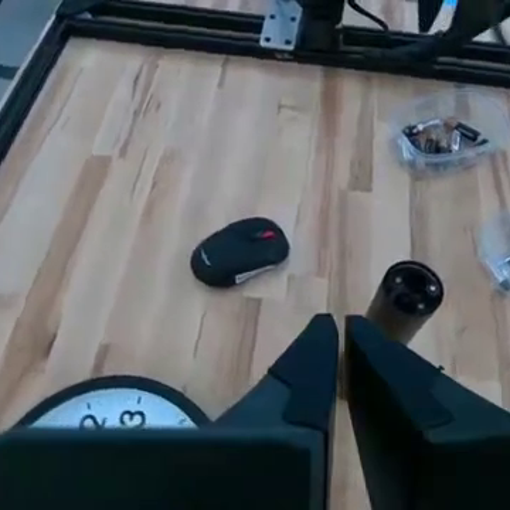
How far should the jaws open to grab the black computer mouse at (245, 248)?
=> 6.2 cm
